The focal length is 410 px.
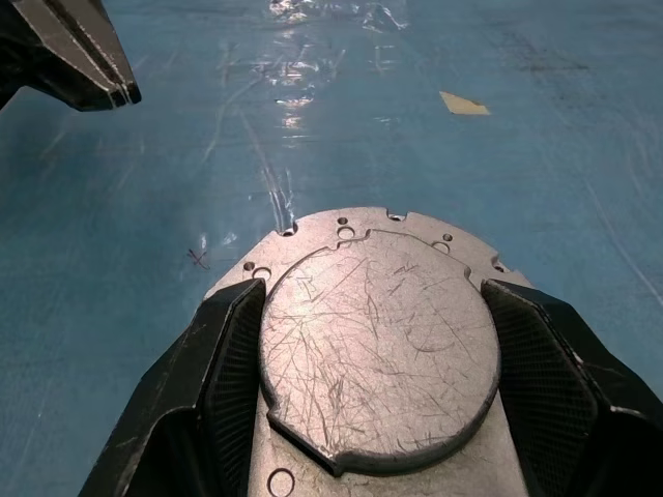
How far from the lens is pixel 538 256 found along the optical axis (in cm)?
17.4

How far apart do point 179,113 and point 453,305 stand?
20.8cm

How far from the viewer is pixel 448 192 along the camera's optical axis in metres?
0.200

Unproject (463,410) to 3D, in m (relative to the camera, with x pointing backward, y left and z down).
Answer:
(-0.077, -0.026, 0.030)

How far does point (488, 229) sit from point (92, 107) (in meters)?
0.156

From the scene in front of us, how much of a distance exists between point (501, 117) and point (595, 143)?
0.053m

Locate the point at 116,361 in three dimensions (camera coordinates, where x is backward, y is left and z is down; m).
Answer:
(-0.137, 0.070, 0.037)

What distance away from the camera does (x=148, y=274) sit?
0.531ft

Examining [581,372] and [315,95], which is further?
[315,95]

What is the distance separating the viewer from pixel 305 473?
7.3cm

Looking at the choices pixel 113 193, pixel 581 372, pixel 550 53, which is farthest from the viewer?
pixel 550 53

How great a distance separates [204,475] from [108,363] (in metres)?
0.091

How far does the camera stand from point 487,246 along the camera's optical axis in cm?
11.5

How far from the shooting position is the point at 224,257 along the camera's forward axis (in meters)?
0.169

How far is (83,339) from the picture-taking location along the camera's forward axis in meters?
0.143

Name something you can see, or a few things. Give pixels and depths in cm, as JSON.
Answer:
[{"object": "lid", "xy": [378, 347], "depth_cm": 8.6}]

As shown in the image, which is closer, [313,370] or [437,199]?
[313,370]

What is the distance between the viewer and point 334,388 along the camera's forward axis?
8.0 cm
